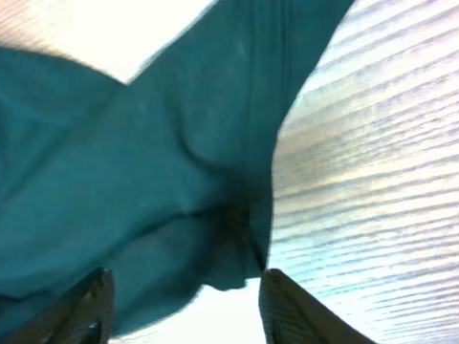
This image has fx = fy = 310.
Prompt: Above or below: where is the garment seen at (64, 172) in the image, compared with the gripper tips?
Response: above

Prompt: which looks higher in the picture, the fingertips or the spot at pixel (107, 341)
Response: the fingertips

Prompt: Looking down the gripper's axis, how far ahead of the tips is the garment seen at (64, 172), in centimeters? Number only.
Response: 13.6

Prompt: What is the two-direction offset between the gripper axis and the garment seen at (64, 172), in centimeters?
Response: 9.1 to the left / 2.6 down

